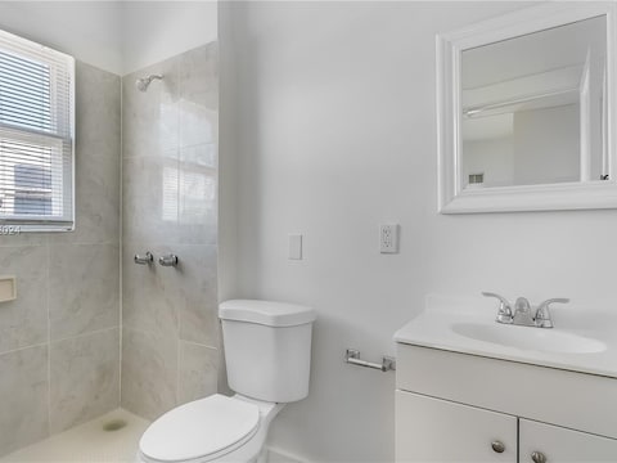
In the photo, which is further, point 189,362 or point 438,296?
point 189,362

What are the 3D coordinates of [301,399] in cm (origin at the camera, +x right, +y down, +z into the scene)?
(-4, 70, 165)

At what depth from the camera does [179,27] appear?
1.95 metres

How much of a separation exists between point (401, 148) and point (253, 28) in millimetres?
968

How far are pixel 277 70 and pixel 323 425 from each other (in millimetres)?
1614

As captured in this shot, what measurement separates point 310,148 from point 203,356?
1.10 meters

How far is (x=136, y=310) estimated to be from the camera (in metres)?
2.11

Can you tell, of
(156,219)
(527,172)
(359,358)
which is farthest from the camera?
(156,219)

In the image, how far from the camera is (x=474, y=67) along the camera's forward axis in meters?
1.44

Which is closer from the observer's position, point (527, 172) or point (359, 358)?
point (527, 172)

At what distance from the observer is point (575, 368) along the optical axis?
958 millimetres

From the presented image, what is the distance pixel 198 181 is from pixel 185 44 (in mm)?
709

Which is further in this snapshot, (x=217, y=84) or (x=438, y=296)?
(x=217, y=84)

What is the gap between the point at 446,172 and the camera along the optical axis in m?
1.46

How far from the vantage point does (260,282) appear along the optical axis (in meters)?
1.87

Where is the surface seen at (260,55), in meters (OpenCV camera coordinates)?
(-0.24, -0.85, 1.87)

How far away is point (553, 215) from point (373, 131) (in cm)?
68

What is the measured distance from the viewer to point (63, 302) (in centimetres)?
188

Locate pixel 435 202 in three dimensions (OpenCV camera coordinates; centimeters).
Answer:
(46, -11, 150)

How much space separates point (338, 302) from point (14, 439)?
64.3 inches

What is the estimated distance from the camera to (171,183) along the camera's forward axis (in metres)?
1.95

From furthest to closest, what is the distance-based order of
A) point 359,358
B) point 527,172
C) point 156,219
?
point 156,219 > point 359,358 > point 527,172

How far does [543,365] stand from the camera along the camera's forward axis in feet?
3.25
